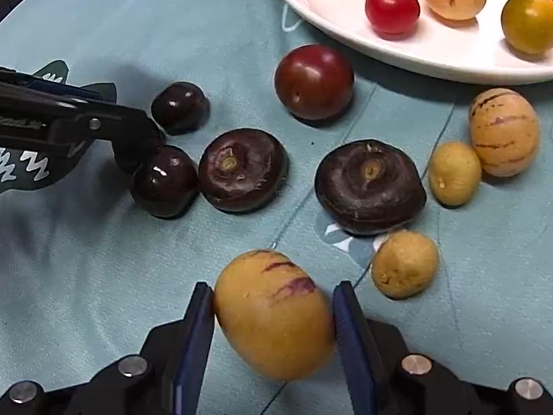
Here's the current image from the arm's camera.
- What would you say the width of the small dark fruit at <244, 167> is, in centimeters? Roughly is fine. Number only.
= 4
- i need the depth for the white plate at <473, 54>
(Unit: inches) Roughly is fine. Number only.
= 8
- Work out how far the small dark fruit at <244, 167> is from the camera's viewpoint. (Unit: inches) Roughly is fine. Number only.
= 7
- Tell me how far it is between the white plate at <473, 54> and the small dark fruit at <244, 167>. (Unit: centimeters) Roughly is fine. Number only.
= 15
